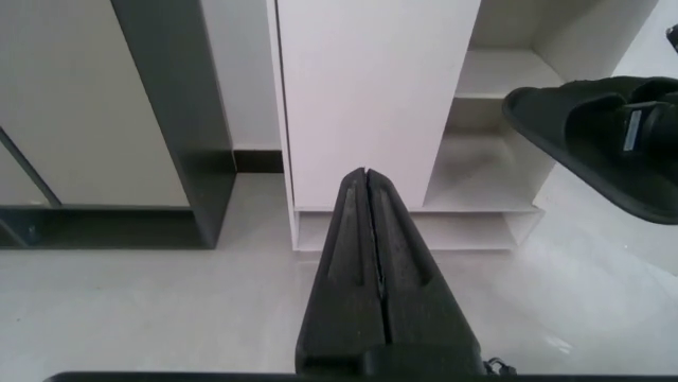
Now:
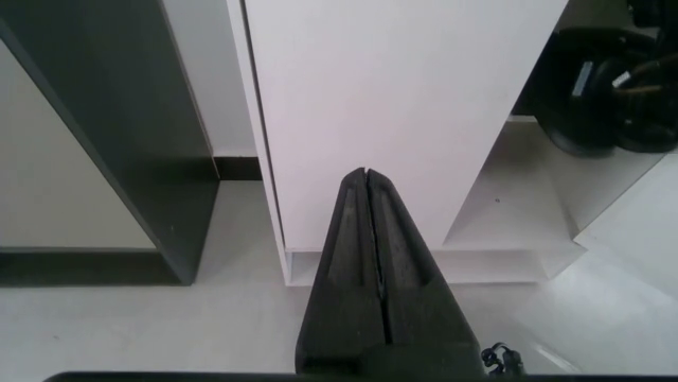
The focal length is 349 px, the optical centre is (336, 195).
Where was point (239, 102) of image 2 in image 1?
[257, 101]
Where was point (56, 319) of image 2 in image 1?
[98, 276]
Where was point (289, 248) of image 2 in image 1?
[298, 207]
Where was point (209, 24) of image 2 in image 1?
[237, 36]
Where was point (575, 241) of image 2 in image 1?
[534, 204]
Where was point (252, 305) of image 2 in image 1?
[264, 267]
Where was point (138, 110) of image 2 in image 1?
[184, 93]
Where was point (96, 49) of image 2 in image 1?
[163, 42]
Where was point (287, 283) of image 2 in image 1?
[294, 248]
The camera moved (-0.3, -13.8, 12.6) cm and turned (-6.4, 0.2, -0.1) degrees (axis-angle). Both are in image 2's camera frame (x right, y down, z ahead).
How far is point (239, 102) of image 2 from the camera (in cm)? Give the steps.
Match in image 1: (257, 101)
Lens distortion: small
Without the rotation = (257, 101) rotated by (6.4, -0.2, 0.1) degrees = (253, 57)
Shift in y = 57 − 102 = -45 px
Pixels from centre = 57 − 195 = -138 px
Depth = (focal length × move down − pixels from centre × move ahead) ÷ shift = (349 × (-13.8) − (-138) × 12.6) ÷ (-45) = (-4816.2 − (-1738.8)) ÷ (-45) = -3077.4 ÷ (-45) = 68.4 cm
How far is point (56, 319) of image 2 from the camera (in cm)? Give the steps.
Match in image 1: (98, 276)
Lens distortion: small
Without the rotation = (98, 276) rotated by (6.4, -0.2, 0.1) degrees = (101, 236)
Shift in y = 236 − 319 = -83 px
Pixels from centre = 236 − 195 = 41 px
Depth = (focal length × move down − pixels from centre × move ahead) ÷ shift = (349 × (-13.8) − 41 × 12.6) ÷ (-83) = (-4816.2 − 516.6) ÷ (-83) = -5332.8 ÷ (-83) = 64.3 cm
